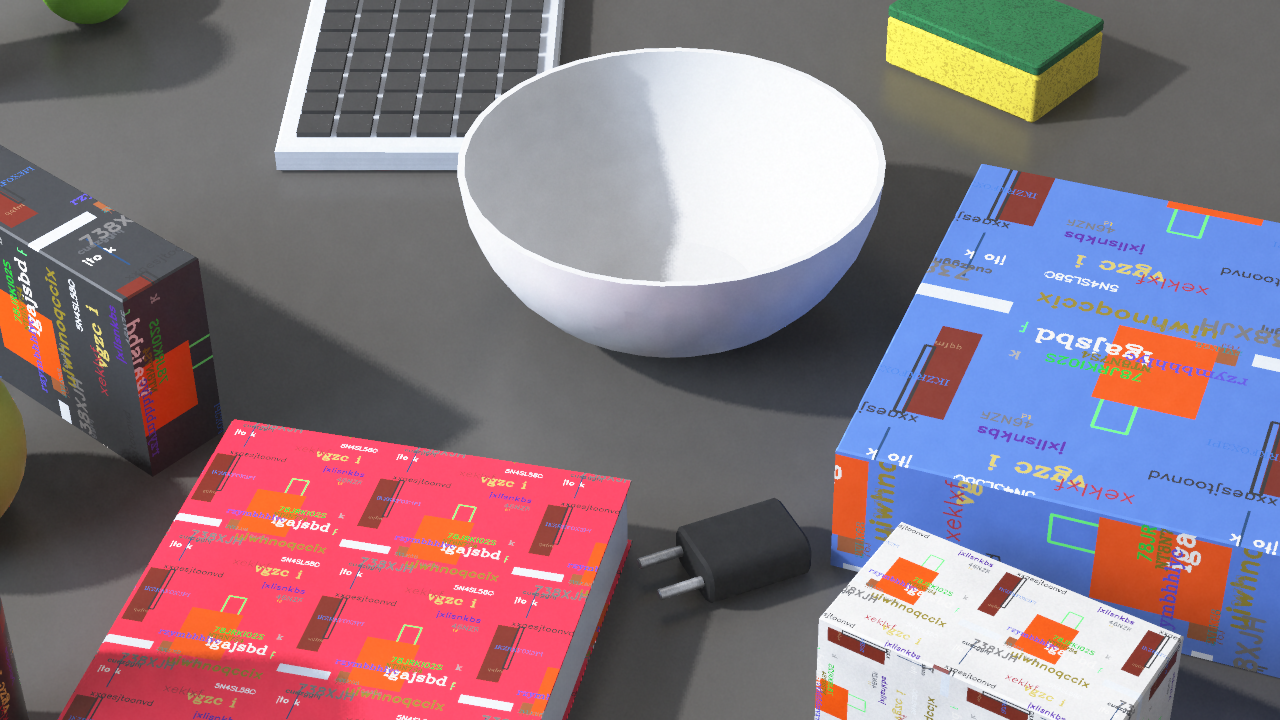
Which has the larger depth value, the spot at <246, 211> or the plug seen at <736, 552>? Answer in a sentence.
Comparing the spot at <246, 211> with the plug seen at <736, 552>, the object at greater depth is the spot at <246, 211>.
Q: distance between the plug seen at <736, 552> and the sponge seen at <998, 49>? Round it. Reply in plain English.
Straight-line distance, the plug seen at <736, 552> to the sponge seen at <998, 49>: 37 centimetres.
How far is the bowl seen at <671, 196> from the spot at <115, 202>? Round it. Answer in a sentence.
The real-world distance between the bowl seen at <671, 196> and the spot at <115, 202> is approximately 26 centimetres.
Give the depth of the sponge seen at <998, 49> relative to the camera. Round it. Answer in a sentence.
Along the camera's viewing axis, the sponge seen at <998, 49> is 122 centimetres out.
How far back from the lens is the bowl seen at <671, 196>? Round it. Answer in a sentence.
As far as I can tell, the bowl seen at <671, 196> is 116 centimetres from the camera.
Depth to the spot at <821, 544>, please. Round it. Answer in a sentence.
From the viewpoint of this photo, the spot at <821, 544> is 99 centimetres away.
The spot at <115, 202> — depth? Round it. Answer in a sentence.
The z-distance from the camera to the spot at <115, 202> is 118 centimetres.
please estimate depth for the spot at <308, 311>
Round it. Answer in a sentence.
The spot at <308, 311> lies at roughly 111 centimetres from the camera.
